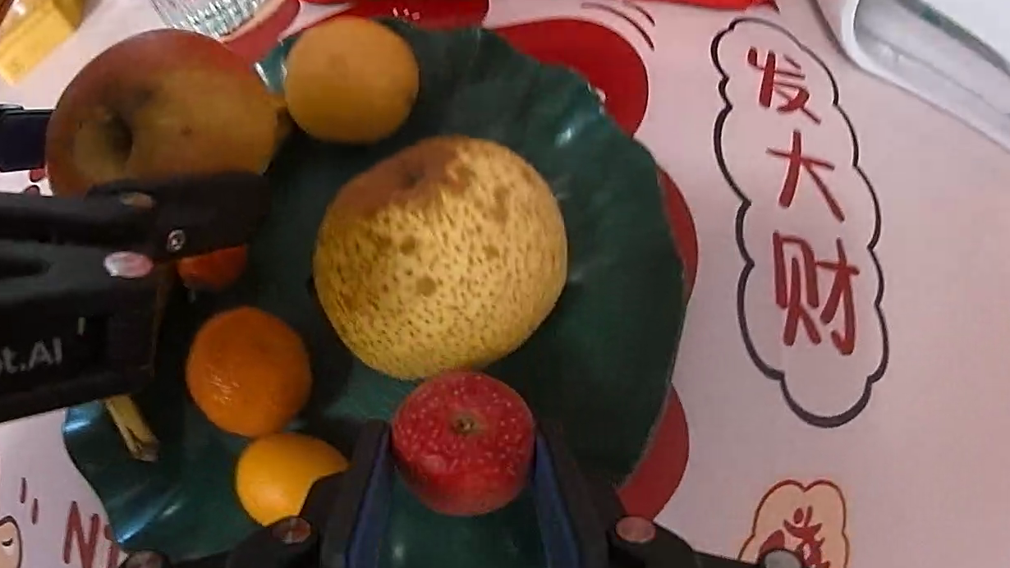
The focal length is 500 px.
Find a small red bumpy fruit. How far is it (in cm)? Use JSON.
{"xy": [461, 433], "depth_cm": 10.7}
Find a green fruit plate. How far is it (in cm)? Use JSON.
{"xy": [593, 370], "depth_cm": 13.8}
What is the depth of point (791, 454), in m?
0.138
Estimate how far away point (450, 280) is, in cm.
11.1
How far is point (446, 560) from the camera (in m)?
0.125
